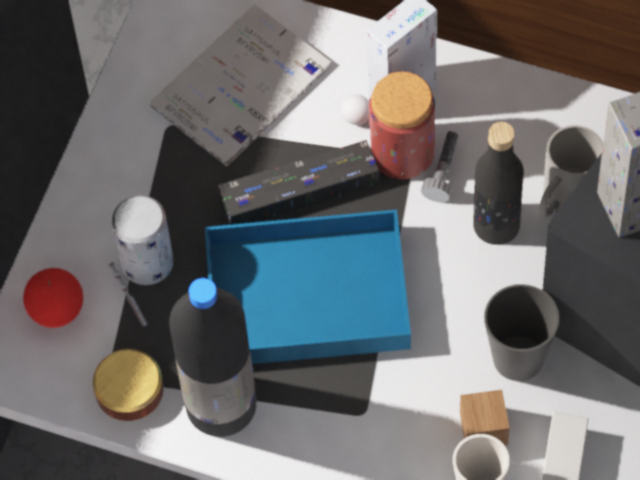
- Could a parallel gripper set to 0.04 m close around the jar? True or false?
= false
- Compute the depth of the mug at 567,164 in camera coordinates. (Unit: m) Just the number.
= 3.38
